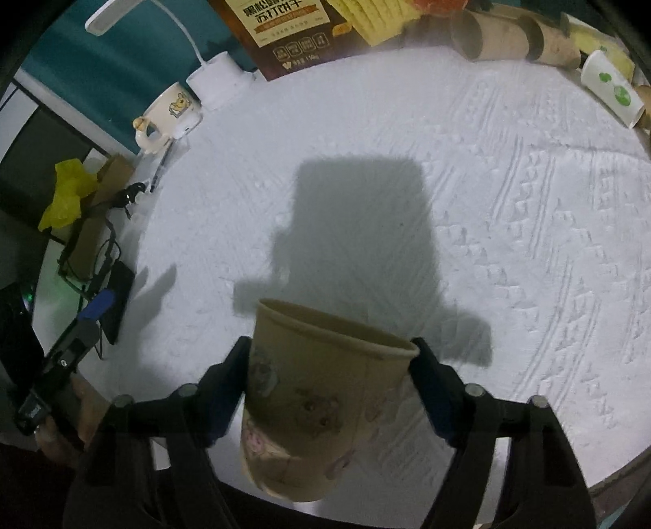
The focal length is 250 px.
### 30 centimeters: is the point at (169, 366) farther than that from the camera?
No.

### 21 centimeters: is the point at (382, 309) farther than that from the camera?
No.

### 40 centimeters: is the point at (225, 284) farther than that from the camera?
No.

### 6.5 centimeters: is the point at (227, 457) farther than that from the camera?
Yes.

